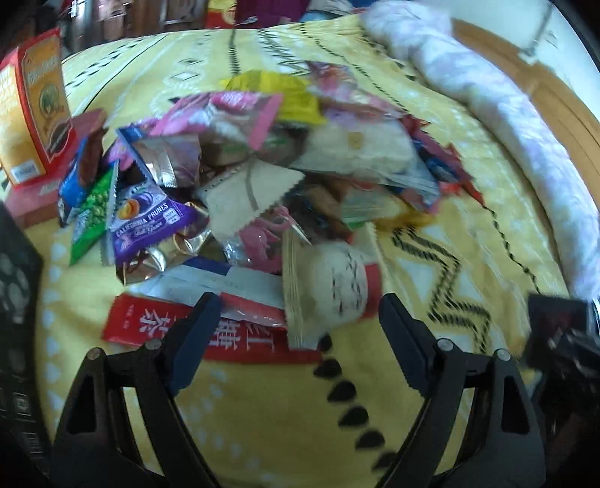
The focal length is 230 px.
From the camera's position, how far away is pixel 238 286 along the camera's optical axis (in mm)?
112

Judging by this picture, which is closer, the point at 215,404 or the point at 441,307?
the point at 215,404

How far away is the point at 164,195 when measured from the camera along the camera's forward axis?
0.109 meters

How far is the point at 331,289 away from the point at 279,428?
0.257ft

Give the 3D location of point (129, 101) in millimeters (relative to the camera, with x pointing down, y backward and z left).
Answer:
(-185, -207, 225)

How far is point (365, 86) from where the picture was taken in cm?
40.4

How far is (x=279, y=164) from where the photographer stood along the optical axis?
0.124m

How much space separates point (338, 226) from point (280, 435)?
4.95 inches

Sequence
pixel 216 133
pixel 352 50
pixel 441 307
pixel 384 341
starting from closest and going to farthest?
1. pixel 216 133
2. pixel 384 341
3. pixel 441 307
4. pixel 352 50

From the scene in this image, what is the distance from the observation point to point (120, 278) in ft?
0.315

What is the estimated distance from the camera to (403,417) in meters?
0.094

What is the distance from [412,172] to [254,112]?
0.117 metres

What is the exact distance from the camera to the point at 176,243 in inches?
4.32

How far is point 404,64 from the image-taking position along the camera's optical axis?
577 millimetres

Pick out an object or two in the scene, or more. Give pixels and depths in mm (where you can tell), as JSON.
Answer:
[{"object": "flat red packet", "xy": [240, 338], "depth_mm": 110}, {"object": "yellow patterned bedspread", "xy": [431, 262], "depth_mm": 175}, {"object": "beige packet", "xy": [329, 286], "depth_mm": 104}, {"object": "rolled lilac quilt", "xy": [506, 124]}, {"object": "orange box", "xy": [34, 105]}]

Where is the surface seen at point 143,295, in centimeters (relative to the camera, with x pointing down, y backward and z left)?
(3.2, -10.5, 8.5)

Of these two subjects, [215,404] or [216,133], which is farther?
[216,133]

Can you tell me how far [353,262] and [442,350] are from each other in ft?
0.202
